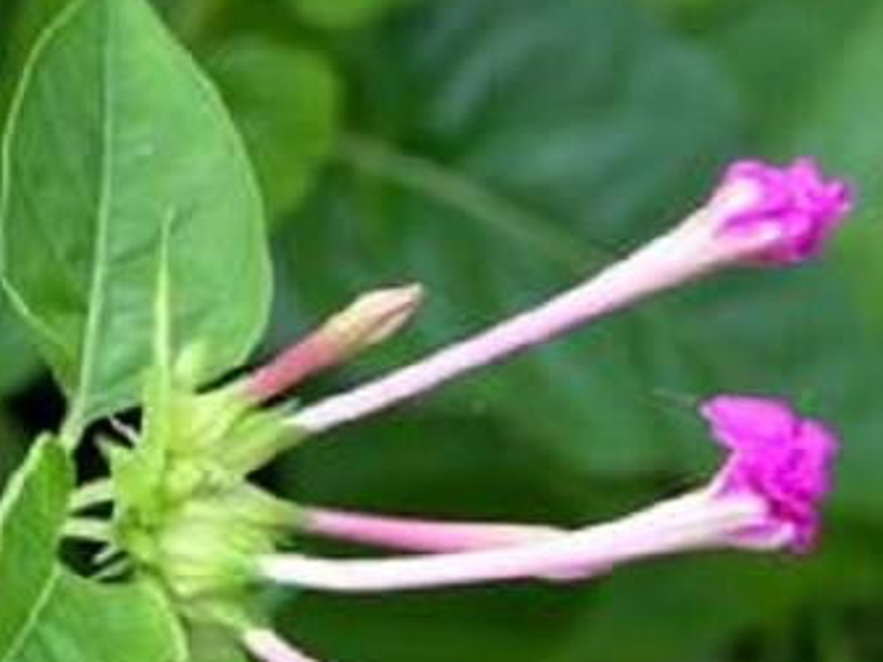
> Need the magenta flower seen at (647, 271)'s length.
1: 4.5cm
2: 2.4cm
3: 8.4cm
1: 4.5cm
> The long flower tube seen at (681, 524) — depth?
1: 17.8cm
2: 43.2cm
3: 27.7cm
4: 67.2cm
2: 43.2cm
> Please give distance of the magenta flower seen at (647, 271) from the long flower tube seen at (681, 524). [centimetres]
2.2cm.
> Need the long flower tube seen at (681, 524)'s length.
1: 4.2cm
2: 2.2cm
1: 4.2cm
